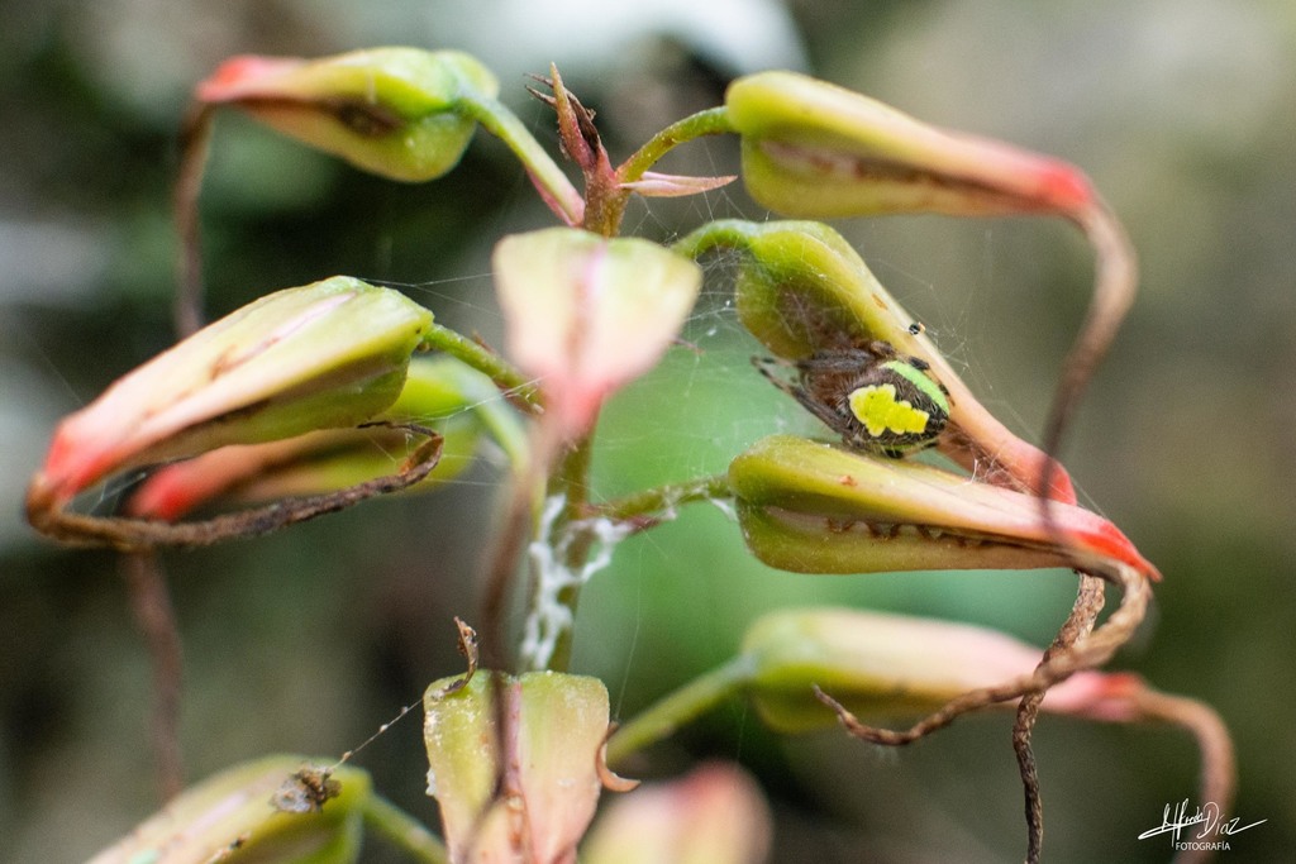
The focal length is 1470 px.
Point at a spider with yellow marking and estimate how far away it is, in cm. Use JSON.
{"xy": [870, 396], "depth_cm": 6.0}
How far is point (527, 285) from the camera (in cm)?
5.3
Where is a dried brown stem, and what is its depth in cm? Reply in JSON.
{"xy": [1025, 683], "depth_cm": 5.6}
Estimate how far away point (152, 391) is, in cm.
5.5
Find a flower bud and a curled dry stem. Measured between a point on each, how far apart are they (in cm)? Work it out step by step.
Flower bud: pixel (900, 518), depth ≈ 5.8 cm
Curled dry stem: pixel (225, 525), depth ≈ 5.8 cm
Offset across the image ≈ 2.7 cm
Depth offset = 5.8 − 5.8 = 0.0 cm
Distance = √(offset across the image² + depth offset²) = √(2.7² + 0.0²) = 2.7 cm
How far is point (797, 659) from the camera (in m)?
0.08
